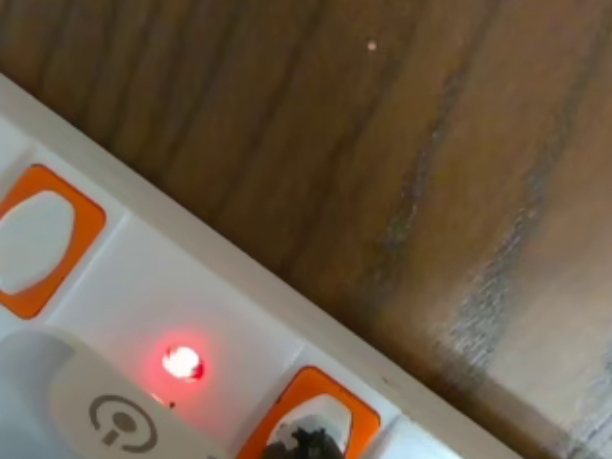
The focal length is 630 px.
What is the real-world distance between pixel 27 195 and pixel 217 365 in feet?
0.134

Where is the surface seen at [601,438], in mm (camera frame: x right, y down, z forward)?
(54, 38, 114)

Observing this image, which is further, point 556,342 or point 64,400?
point 556,342

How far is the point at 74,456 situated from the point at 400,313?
0.210ft

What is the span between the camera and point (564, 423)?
115 millimetres

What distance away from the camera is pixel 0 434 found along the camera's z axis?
7.2cm

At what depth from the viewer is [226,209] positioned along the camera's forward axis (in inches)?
4.61

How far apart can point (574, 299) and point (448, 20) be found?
5.2 centimetres

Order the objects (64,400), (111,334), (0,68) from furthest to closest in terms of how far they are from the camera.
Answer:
(0,68)
(111,334)
(64,400)

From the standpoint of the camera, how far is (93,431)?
75 mm

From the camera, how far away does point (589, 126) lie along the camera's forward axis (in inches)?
4.17

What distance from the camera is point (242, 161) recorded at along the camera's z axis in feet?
0.379

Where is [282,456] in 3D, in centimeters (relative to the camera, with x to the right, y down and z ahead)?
(-0.3, 3.1, 8.4)

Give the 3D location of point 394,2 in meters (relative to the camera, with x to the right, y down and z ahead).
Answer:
(0.015, -0.038, 0.107)

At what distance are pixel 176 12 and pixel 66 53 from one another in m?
0.023

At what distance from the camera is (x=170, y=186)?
118mm

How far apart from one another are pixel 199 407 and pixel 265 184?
0.042m

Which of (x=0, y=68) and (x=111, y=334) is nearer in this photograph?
(x=111, y=334)

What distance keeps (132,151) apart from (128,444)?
6.0 centimetres

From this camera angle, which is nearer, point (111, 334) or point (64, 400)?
point (64, 400)

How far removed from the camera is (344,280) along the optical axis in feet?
0.381

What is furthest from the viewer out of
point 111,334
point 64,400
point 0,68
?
point 0,68

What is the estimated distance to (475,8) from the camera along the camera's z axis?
0.105m
